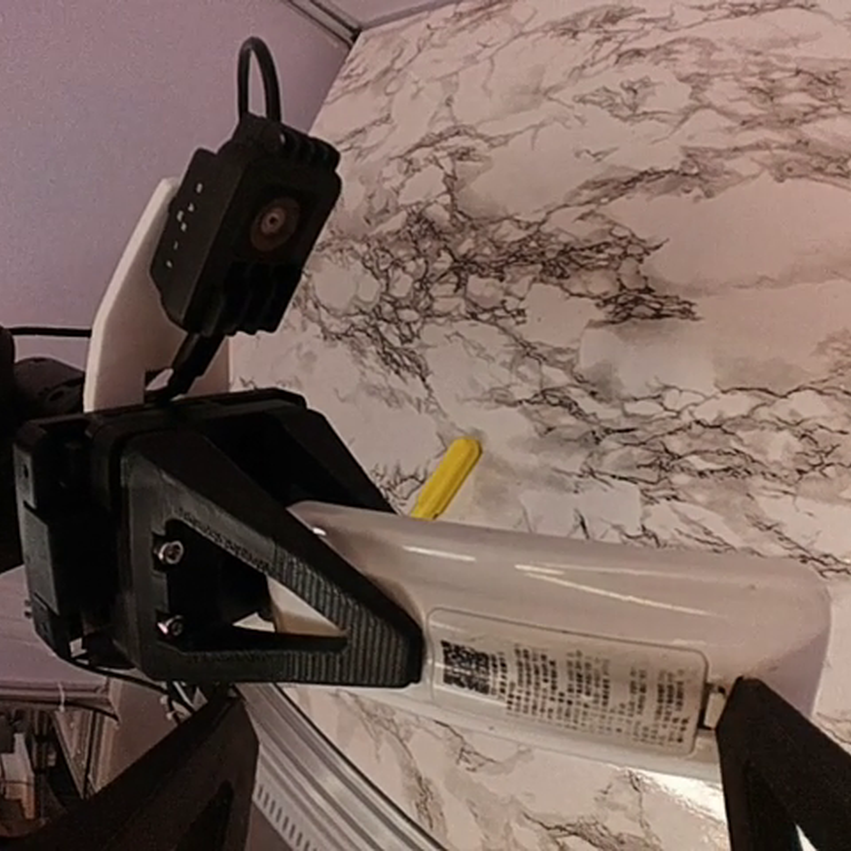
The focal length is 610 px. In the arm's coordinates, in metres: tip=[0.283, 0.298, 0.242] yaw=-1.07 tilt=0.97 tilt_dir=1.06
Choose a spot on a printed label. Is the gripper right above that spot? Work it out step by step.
Printed label: pixel (617, 692)
Where the gripper would land: (552, 710)
Offset right in the picture ~ 0.014 m
Offset up in the picture ~ 0.004 m
Picture right, in the arm's axes = (cos(yaw), sin(yaw)) = (cos(-1.07), sin(-1.07)) = (0.480, -0.877)
Picture up, in the arm's axes = (-sin(yaw), cos(yaw)) = (0.877, 0.480)
Move = offset right * picture right + offset up * picture up = 0.014 * (0.480, -0.877) + 0.004 * (0.877, 0.480) = (0.010, -0.010) m
New position = tip + move = (0.283, 0.298) + (0.010, -0.010) = (0.293, 0.288) m
Length of the move = sqrt(0.010**2 + (-0.010)**2) = 0.014 m
Lined up (within 0.02 m)? 0.014 < 0.02, so yes
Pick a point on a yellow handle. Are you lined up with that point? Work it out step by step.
Yellow handle: pixel (463, 452)
Where the gripper would land: (552, 710)
Offset right in the picture ~ -0.180 m
Offset up in the picture ~ 0.123 m
Picture right, in the arm's axes = (cos(yaw), sin(yaw)) = (cos(-1.07), sin(-1.07)) = (0.480, -0.877)
Picture up, in the arm's axes = (-sin(yaw), cos(yaw)) = (0.877, 0.480)
Move = offset right * picture right + offset up * picture up = -0.180 * (0.480, -0.877) + 0.123 * (0.877, 0.480) = (0.021, 0.217) m
New position = tip + move = (0.283, 0.298) + (0.021, 0.217) = (0.304, 0.515) m
Length of the move = sqrt(0.021**2 + 0.217**2) = 0.218 m
Lined up (within 0.02 m)? 0.218 >= 0.02, so no
